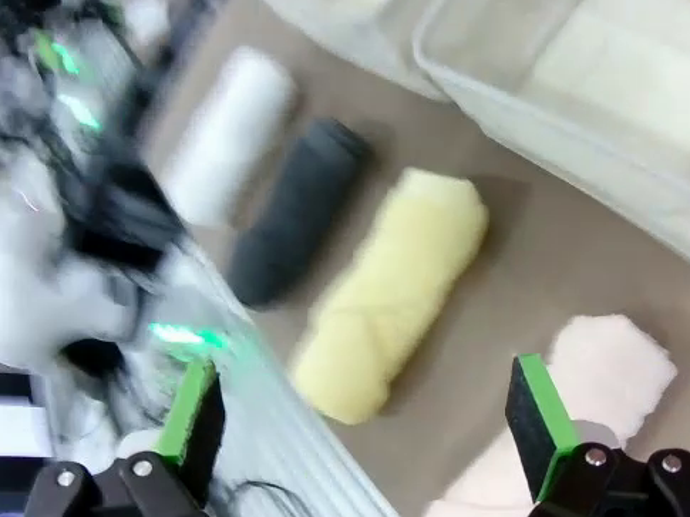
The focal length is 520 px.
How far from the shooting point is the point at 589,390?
28.1cm

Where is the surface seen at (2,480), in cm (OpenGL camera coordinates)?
(-70.3, -45.5, -82.3)

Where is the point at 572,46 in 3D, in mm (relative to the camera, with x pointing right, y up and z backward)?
(195, 182, -390)

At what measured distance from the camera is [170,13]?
152.2cm

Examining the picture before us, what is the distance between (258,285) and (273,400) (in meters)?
0.306

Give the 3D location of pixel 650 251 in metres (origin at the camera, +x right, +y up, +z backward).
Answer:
(0.217, 0.003, -0.325)

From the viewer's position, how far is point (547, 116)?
27.3 cm

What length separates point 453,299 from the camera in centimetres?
42.8

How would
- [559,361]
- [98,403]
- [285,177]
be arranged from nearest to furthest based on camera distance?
[559,361] → [285,177] → [98,403]

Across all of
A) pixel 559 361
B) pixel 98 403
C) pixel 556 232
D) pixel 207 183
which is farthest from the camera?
pixel 98 403

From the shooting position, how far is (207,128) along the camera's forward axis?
62.8cm

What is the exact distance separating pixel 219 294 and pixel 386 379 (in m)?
0.533

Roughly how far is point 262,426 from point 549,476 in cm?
71.6

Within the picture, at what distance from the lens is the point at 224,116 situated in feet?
1.975

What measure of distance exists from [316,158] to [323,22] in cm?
13.3

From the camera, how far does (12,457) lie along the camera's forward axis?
87.7 centimetres

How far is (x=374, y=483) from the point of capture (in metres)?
0.440

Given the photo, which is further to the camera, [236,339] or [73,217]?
[73,217]

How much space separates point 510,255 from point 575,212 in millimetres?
63

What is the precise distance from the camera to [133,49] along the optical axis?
165.7 cm

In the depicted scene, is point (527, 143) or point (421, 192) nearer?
point (527, 143)

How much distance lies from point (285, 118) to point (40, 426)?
0.896 metres
